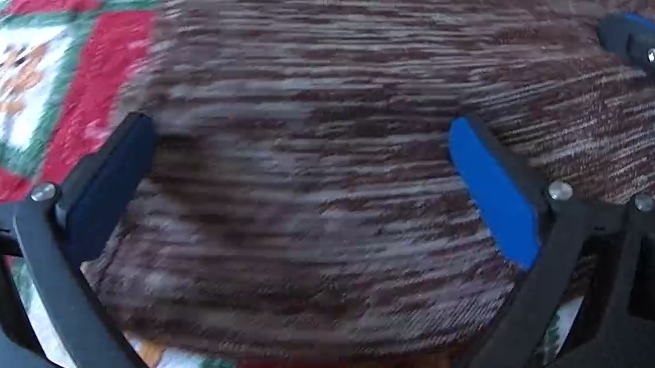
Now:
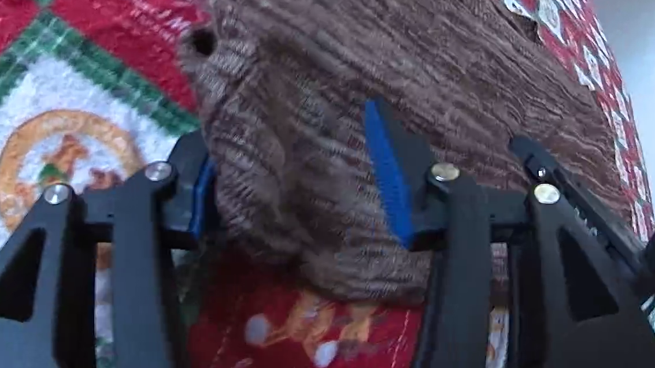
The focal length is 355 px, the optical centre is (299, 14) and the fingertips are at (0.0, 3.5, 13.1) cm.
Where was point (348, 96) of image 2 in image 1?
[318, 133]
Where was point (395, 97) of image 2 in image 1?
[382, 99]
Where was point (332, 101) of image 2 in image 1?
[298, 149]
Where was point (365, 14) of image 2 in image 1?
[317, 6]
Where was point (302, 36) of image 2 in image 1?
[224, 103]
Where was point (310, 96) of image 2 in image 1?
[267, 157]
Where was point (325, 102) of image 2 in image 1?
[290, 155]
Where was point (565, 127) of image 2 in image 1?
out of view
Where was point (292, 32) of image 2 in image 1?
[208, 108]
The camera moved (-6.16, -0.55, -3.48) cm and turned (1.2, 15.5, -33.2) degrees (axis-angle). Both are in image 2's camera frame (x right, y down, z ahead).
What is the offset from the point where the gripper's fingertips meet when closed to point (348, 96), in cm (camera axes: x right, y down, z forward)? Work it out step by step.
Same point in image 1: (318, 133)
Lens distortion: small
With the camera's turn undone = (318, 133) rotated by (-1.2, -15.5, 33.2) degrees = (150, 109)
Disparity in x = 150 - 348 = -198 px
Pixels from centre = 150 - 299 = -149 px
Depth = (focal length * move right - pixels from centre * move ahead) / disparity = (355 * (-6.16) - (-149) * (-3.48)) / (-198) = (-2186.8 - 518.52) / (-198) = -2705.32 / (-198) = 13.7 cm
Right of the camera = (x - centre x) * depth / focal length = (348 - 299) * 13.7 / 355 = 1.9 cm
Down from the camera = (y - centre y) * depth / focal length = (96 - 14) * 13.7 / 355 = 3.2 cm
Offset = (right, down, depth) - fingertips = (1.9, 3.2, 13.7) - (0.0, 3.5, 13.1) = (1.9, -0.3, 0.6) cm
Between the fingers? maybe
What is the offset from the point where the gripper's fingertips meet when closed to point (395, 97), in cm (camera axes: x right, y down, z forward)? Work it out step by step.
Same point in image 1: (382, 99)
Lens distortion: small
With the camera's turn undone = (382, 99) rotated by (-1.2, -15.5, 33.2) degrees = (228, 110)
Disparity in x = 228 - 395 = -167 px
Pixels from centre = 228 - 299 = -71 px
Depth = (focal length * move right - pixels from centre * move ahead) / disparity = (355 * (-6.16) - (-71) * (-3.48)) / (-167) = (-2186.8 - 247.08) / (-167) = -2433.88 / (-167) = 14.6 cm
Right of the camera ≈ 4.2 cm
Down from the camera ≈ 3.6 cm
Offset = (right, down, depth) - fingertips = (4.2, 3.6, 14.6) - (0.0, 3.5, 13.1) = (4.2, 0.1, 1.5) cm
Between the fingers? maybe
